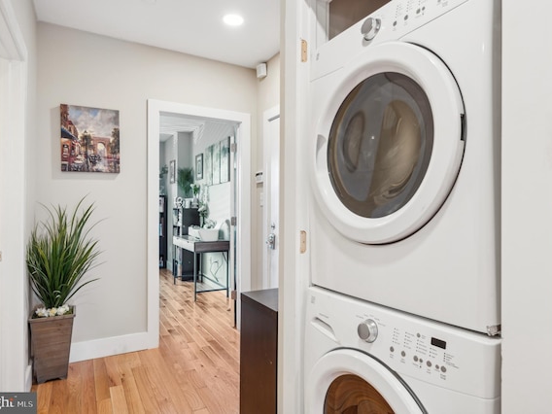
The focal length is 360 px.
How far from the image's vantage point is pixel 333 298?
1.14 metres

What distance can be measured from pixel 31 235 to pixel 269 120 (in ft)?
6.91

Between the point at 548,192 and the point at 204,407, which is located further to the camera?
the point at 204,407

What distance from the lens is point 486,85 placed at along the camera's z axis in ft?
2.49

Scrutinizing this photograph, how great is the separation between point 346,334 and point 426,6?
3.01 ft

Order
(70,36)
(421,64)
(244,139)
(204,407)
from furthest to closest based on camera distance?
(244,139) > (70,36) > (204,407) > (421,64)

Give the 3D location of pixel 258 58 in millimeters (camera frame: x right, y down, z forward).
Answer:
(-157, -1384, 3321)

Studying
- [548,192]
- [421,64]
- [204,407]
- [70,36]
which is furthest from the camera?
[70,36]

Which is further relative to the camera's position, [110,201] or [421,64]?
[110,201]

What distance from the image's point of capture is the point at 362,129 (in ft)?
3.53

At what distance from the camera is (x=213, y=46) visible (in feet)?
10.1

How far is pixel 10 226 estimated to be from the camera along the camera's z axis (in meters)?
2.06

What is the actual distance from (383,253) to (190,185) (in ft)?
18.5

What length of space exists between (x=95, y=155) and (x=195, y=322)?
1908 mm

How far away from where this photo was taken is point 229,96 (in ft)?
11.3

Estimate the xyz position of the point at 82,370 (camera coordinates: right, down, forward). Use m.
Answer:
(-1.42, 1.20, 2.63)

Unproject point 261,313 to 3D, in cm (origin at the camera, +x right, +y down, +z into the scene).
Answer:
(-6, 48, 159)

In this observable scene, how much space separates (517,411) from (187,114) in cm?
308

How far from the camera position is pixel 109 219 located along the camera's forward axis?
292 cm

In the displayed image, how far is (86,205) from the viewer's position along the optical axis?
284cm

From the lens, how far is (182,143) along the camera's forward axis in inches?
261

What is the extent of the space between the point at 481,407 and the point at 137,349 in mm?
2839

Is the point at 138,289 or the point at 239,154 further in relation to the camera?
the point at 239,154
